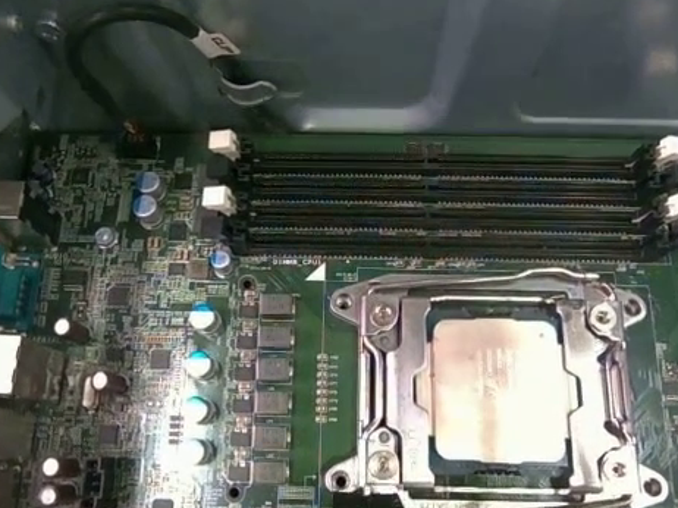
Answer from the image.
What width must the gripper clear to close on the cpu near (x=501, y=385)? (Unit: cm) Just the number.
4.5
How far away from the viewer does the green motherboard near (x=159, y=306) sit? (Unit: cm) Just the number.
19.5
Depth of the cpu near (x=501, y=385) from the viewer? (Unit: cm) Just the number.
17.8
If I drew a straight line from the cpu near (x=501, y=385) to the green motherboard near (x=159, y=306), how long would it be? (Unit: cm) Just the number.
11.4
